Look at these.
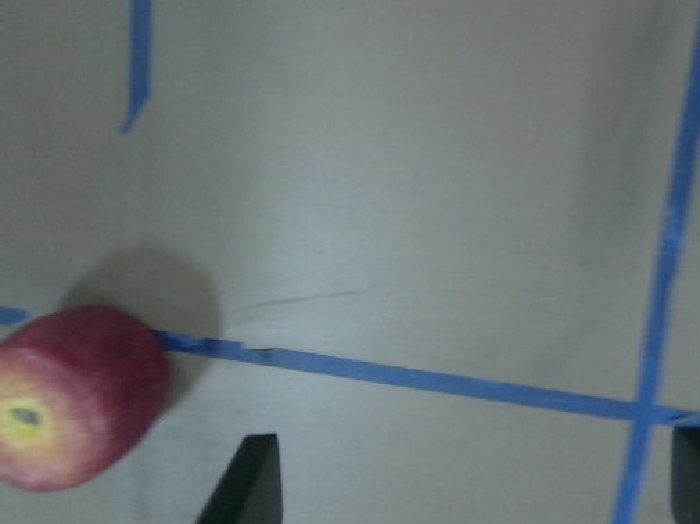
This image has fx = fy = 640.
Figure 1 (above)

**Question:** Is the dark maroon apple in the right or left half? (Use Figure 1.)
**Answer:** left

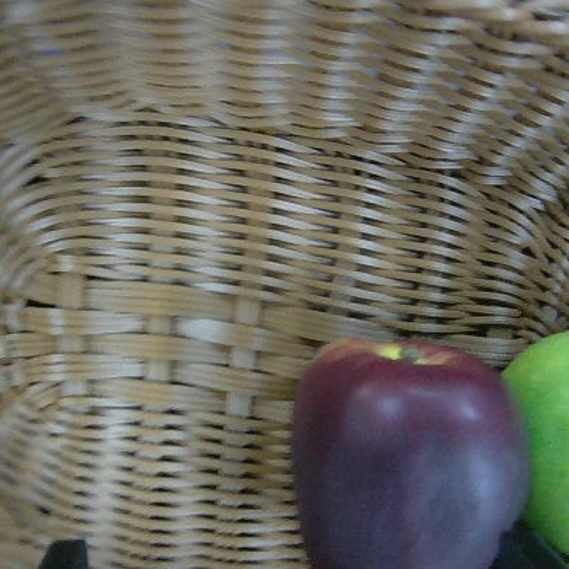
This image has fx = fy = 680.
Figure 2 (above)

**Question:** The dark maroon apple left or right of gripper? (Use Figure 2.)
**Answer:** right

